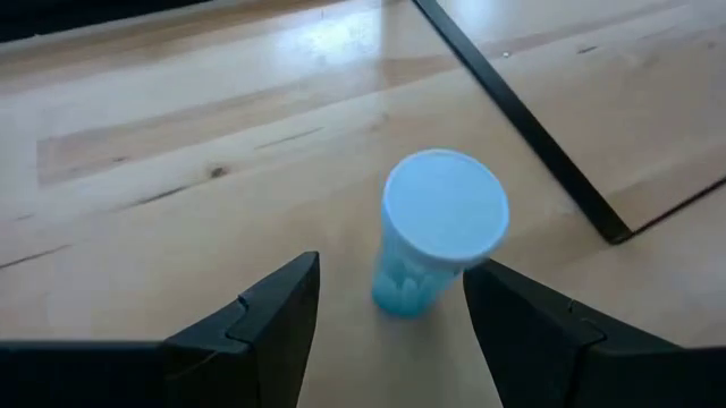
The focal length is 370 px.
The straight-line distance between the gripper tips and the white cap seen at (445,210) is 3.9 centimeters.
